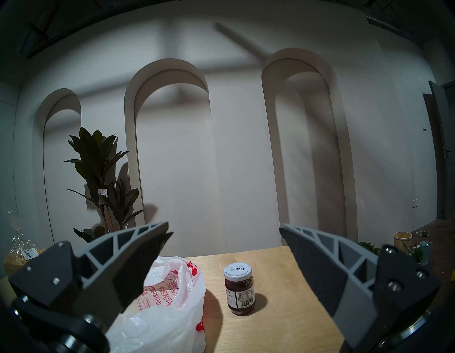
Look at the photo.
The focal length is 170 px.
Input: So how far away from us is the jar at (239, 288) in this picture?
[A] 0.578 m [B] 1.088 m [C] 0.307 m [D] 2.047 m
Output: [C]
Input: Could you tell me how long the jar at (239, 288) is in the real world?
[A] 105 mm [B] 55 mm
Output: [A]
